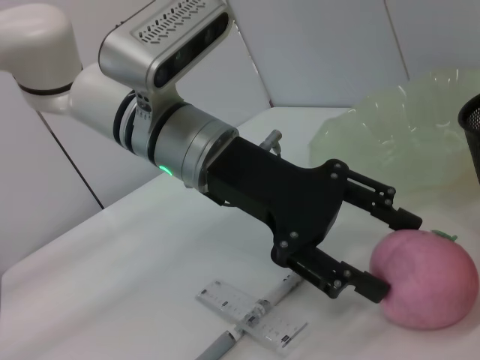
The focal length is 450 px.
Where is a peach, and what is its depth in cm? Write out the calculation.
Location: (427, 289)
Opposite edges: (424, 231), (424, 329)
Apparent size = 329 − 231 = 98 px
True size ≈ 6.2 cm
Depth = focal length × true size / apparent size = 450 × 6.2 / 98 = 28.5 cm
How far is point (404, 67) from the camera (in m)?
0.61
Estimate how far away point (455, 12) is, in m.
0.49
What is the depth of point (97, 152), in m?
0.84
